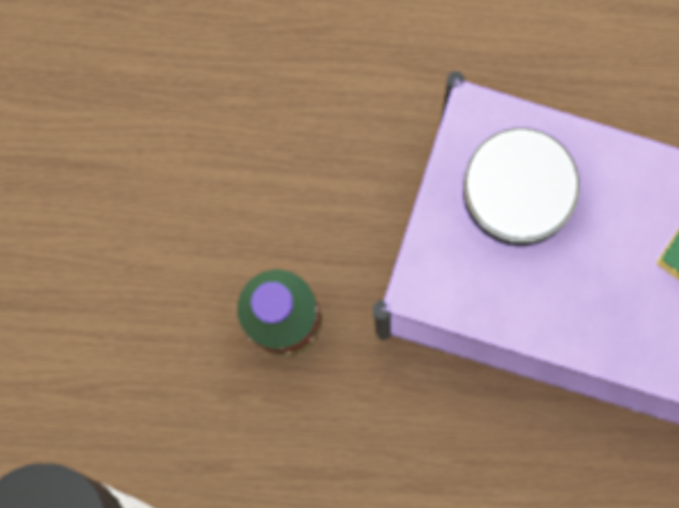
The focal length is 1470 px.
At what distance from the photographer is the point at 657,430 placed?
1252 mm

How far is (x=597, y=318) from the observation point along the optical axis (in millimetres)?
1074

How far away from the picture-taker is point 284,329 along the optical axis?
3.792ft

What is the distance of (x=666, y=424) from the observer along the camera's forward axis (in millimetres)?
1253

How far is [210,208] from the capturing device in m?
1.294

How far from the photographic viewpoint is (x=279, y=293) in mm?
1132

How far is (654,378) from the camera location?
1.066 meters

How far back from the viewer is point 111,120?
1.308m

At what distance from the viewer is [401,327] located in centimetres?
125.8
